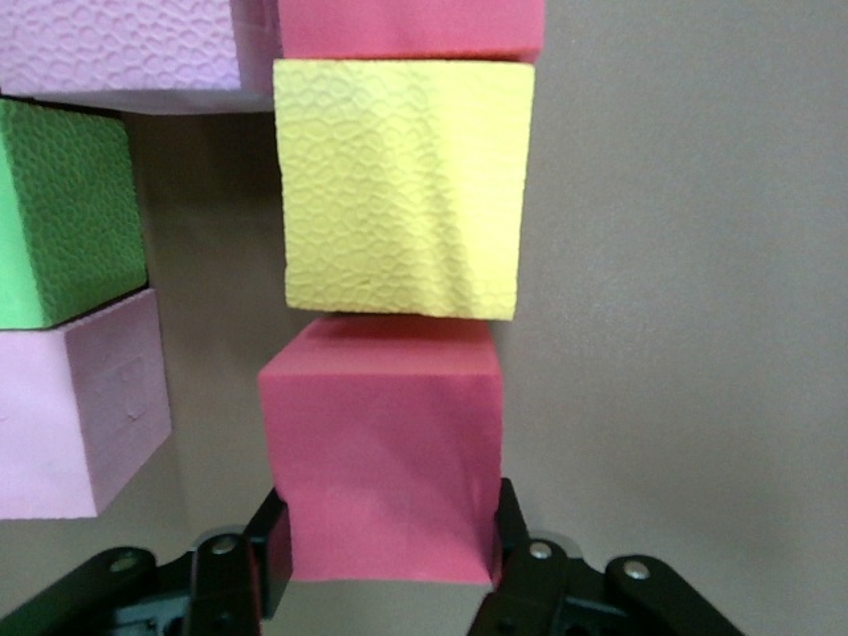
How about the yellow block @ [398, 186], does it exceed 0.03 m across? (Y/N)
Y
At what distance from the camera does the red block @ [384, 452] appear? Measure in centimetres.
12.9 cm
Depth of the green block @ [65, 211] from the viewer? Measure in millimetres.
151 mm
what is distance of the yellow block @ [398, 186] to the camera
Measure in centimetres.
12.3 cm
